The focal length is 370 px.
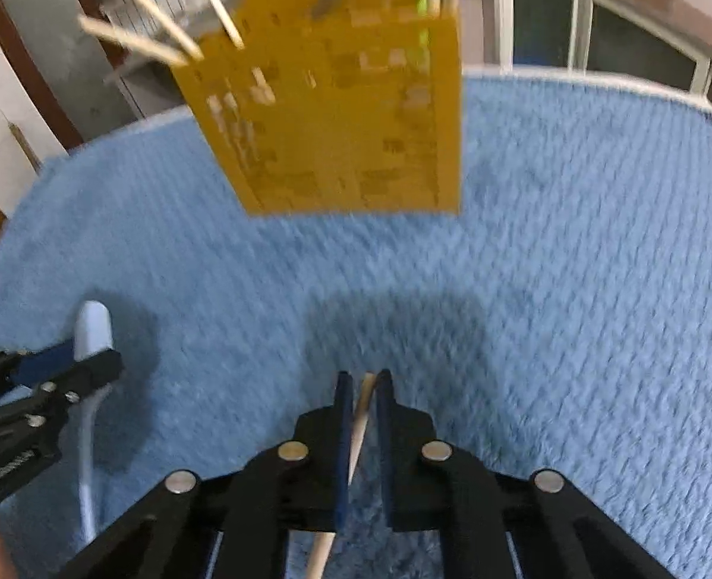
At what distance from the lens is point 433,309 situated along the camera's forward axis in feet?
0.65

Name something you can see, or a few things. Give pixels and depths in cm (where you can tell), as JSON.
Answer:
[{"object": "wooden chopstick", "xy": [355, 448]}, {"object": "blue towel", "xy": [598, 281], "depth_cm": 18.3}, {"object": "spoon", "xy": [91, 335], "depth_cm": 16.6}]

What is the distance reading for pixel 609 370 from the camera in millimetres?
156

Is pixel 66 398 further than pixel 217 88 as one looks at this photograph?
No

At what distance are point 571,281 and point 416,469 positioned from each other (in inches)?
6.52

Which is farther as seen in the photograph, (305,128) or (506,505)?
(305,128)

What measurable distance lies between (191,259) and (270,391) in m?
0.13

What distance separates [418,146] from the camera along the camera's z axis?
196mm

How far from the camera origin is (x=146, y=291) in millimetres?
246

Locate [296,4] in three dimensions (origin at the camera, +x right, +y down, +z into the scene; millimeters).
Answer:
(-40, -187, 185)

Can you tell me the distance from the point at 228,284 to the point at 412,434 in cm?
18.2

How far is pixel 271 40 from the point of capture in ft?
0.49

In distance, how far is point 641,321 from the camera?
0.16 m

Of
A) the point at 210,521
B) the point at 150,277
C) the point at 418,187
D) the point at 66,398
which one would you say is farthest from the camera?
the point at 150,277

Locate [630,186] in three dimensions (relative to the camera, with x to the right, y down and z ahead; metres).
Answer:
(0.210, -0.078, 0.215)

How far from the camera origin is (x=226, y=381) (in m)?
0.20

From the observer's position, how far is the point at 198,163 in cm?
32.4

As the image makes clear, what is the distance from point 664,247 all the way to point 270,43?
273 mm
